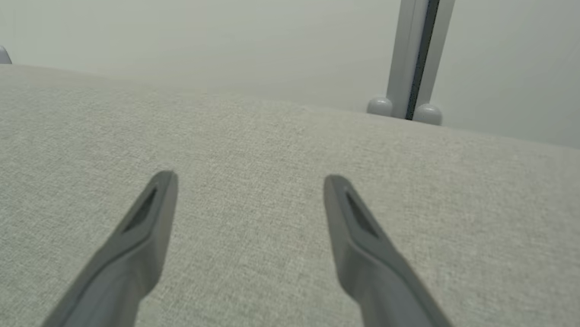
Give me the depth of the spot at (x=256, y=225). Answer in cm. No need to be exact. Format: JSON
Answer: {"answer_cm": 20}
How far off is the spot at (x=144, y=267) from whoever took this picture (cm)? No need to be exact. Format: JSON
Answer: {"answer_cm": 8}
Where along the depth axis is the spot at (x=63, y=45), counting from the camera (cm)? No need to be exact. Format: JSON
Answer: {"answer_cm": 81}
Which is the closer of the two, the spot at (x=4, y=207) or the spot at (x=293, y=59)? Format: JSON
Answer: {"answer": "spot at (x=4, y=207)"}
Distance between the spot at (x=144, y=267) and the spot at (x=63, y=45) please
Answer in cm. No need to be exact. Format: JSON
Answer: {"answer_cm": 94}
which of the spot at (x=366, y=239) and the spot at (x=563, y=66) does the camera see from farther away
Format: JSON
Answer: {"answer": "spot at (x=563, y=66)"}
